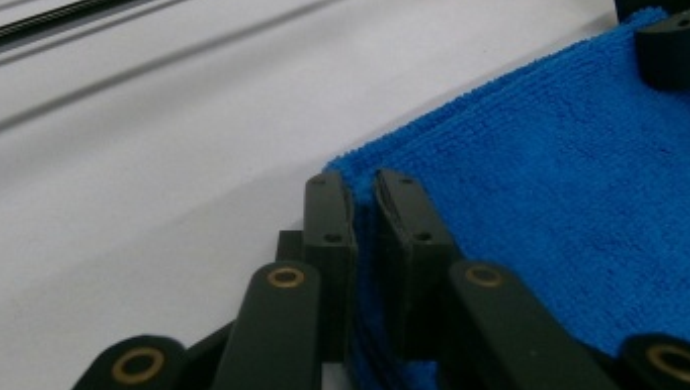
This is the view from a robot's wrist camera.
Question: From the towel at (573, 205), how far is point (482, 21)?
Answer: They're about 8.0 cm apart.

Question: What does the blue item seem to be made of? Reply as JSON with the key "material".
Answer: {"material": "fabric"}

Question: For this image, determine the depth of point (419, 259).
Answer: Estimated at 7.2 cm.

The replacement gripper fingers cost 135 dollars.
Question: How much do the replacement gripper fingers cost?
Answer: They cost 135 dollars.

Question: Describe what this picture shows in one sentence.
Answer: A black robot gripper is at the corner of a blue towel, with another black object at the upper right.

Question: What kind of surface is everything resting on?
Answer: It is a plain white or light grey surface.

